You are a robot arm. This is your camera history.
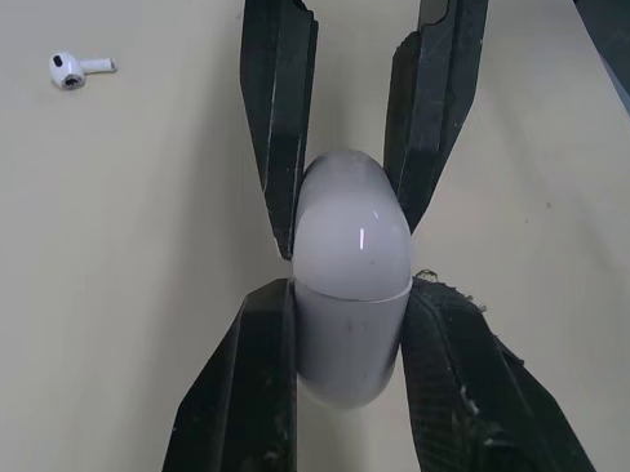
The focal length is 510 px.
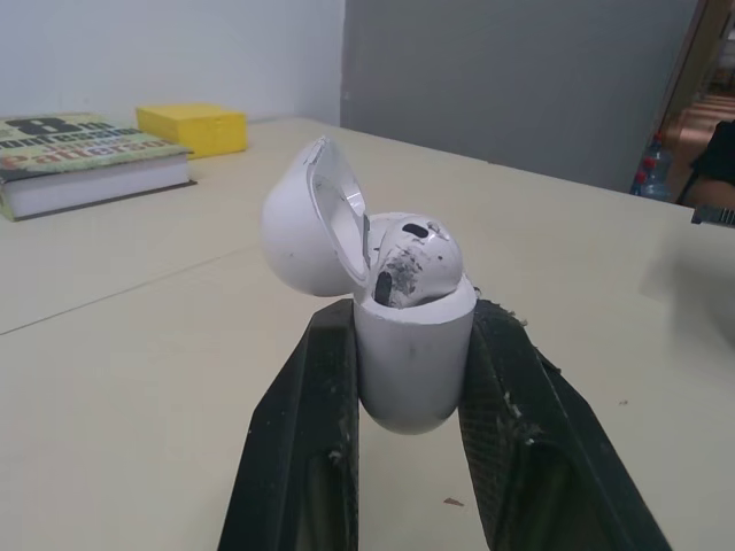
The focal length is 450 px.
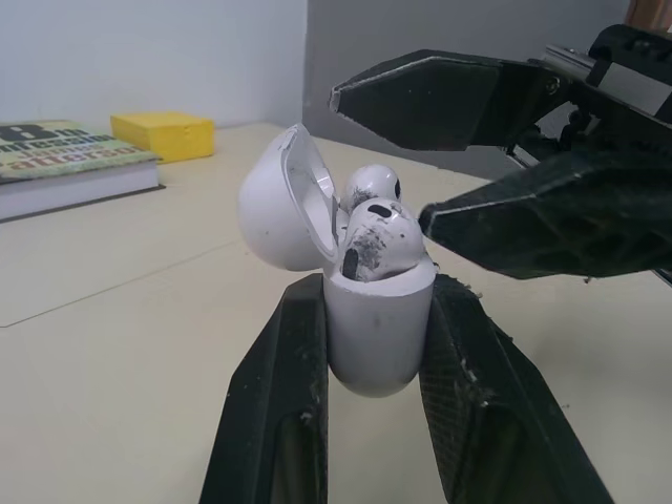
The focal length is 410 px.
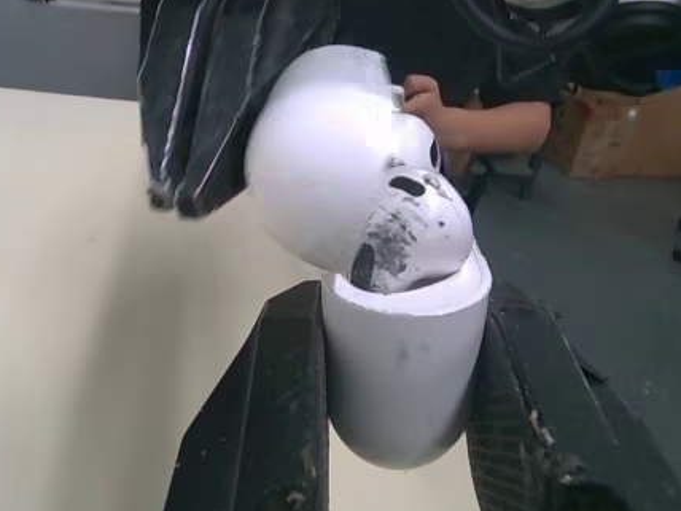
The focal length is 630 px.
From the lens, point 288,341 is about 7.1 centimetres away.
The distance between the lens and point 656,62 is 27.9 centimetres.
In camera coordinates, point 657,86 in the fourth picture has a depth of 29.1 centimetres.
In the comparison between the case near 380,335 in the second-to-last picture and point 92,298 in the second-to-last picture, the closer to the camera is the case near 380,335 in the second-to-last picture.
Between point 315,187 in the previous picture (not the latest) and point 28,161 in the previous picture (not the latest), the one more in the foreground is point 315,187 in the previous picture (not the latest).
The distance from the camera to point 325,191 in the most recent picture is 7.3 centimetres.
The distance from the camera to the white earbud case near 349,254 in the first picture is 7.7 centimetres.
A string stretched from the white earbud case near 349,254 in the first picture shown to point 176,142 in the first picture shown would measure 17.2 centimetres.
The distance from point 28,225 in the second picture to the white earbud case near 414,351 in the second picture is 40.4 centimetres.
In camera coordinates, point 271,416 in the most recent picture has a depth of 6.4 centimetres.
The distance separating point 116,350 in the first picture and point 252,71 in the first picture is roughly 10.4 centimetres.
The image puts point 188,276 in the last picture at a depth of 31.1 centimetres.
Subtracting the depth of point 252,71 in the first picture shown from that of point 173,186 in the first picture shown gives 11.1 centimetres.
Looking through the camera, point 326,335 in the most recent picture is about 7.5 centimetres away.
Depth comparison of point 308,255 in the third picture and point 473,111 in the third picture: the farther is point 473,111 in the third picture.
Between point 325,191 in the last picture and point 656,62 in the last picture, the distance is 26.4 centimetres.
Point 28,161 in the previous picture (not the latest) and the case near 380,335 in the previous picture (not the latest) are 46.3 centimetres apart.
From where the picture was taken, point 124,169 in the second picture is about 41.6 centimetres away.
